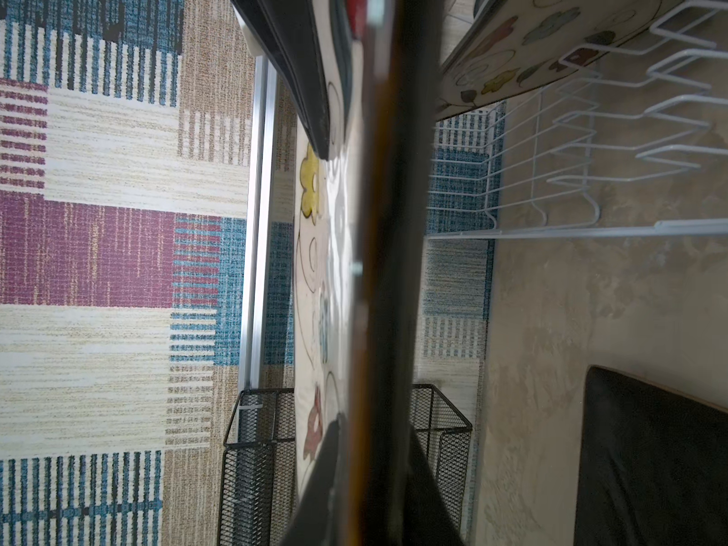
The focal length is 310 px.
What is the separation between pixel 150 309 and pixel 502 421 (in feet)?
1.774

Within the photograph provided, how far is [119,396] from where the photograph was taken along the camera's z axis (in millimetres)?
464

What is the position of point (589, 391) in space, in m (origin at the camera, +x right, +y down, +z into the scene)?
(0.218, 0.107, 0.286)

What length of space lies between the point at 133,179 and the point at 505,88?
1.621ft

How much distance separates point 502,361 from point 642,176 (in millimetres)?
290

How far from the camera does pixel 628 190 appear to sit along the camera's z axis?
0.277m

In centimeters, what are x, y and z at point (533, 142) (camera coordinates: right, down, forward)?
(23.8, -17.1, 41.3)

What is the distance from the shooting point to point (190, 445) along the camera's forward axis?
484mm

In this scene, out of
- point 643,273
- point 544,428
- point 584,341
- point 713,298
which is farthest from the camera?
point 544,428

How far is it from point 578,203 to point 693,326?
0.158 metres

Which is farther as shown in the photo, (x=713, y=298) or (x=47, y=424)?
(x=47, y=424)

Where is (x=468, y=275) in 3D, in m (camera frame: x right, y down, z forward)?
(0.185, 0.004, 0.531)

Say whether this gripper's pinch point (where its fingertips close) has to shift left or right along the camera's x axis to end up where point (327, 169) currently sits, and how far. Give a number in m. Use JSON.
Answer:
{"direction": "left", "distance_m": 0.018}

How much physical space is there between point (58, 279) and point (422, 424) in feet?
1.874

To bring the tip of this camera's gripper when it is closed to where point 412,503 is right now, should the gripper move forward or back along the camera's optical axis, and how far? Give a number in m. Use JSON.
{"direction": "back", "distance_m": 0.030}

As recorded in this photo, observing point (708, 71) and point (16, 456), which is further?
point (16, 456)

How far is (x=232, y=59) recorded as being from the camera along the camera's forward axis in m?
0.458

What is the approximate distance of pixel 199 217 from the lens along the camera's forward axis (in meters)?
0.463

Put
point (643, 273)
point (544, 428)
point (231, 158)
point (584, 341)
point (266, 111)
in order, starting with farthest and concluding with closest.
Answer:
point (231, 158), point (266, 111), point (544, 428), point (584, 341), point (643, 273)

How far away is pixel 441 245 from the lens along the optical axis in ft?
1.720

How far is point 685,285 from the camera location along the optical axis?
229mm

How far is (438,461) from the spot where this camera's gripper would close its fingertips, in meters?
0.352

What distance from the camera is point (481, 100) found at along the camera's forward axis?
30.0 centimetres

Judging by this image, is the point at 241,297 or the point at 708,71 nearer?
the point at 708,71

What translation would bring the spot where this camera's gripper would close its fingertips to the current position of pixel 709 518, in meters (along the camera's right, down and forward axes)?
(0.225, 0.104, 0.099)

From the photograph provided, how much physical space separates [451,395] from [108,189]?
610 mm

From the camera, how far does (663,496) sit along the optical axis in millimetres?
223
